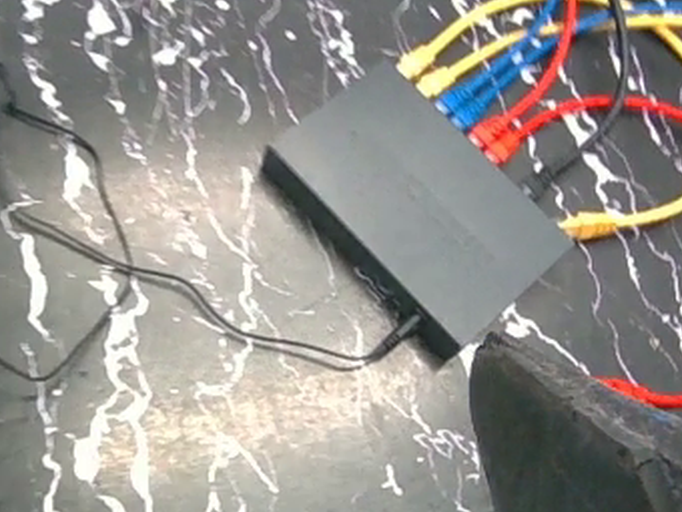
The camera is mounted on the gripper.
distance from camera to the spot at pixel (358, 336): 493 mm
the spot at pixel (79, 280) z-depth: 466 mm
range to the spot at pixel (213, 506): 439 mm
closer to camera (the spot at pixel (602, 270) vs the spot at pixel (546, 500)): the spot at pixel (546, 500)
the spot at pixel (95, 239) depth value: 477 mm
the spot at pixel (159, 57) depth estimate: 531 mm
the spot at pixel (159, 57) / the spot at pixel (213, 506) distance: 272 mm
